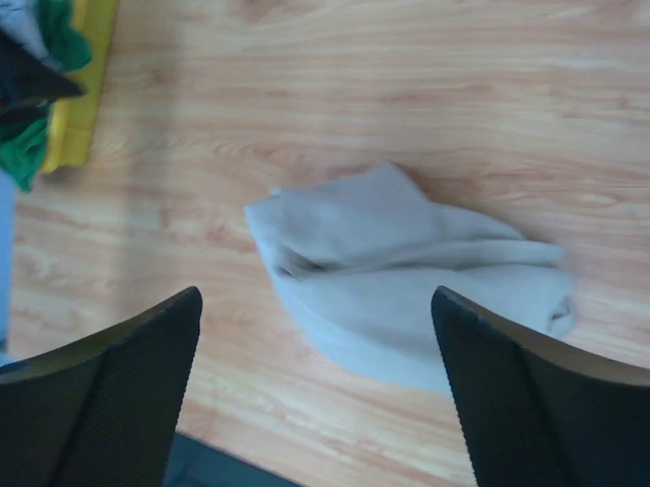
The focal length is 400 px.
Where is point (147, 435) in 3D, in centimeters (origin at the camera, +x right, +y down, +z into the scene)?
(-4.6, 5.1, 10.3)

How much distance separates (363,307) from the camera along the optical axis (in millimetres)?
382

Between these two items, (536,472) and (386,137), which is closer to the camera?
(536,472)

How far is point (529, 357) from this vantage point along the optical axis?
0.08 metres

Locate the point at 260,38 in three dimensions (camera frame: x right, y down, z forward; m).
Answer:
(-0.068, -0.232, 0.443)

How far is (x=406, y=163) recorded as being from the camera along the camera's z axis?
0.39 m

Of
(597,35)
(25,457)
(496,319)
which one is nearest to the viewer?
(25,457)

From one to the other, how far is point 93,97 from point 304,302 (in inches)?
16.39

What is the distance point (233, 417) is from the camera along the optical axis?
48.6 cm

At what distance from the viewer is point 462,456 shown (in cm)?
38.2

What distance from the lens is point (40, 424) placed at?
0.06m

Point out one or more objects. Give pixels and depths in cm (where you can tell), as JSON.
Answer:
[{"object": "yellow tray", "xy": [80, 80]}, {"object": "tan shirt", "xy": [406, 274], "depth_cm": 36.6}]

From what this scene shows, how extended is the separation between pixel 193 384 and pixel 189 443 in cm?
8.3

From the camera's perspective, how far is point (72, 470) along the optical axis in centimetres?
7.4

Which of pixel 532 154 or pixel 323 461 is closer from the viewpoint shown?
pixel 532 154

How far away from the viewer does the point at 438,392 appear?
387 mm

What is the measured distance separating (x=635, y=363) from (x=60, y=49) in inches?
26.51

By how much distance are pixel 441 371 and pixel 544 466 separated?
0.998 feet
